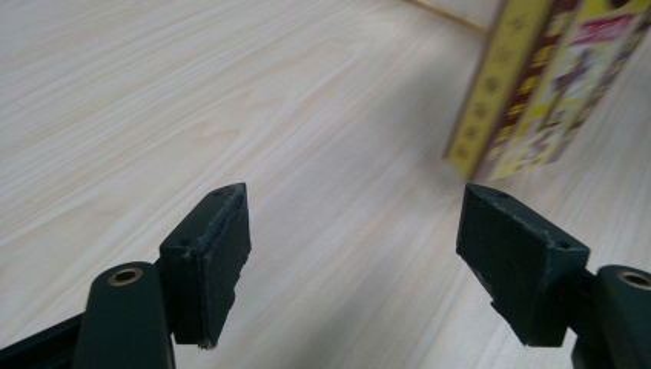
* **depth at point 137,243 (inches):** 7
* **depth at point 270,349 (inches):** 6
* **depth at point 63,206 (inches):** 7
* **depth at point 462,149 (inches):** 7
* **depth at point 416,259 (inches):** 7
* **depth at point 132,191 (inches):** 7
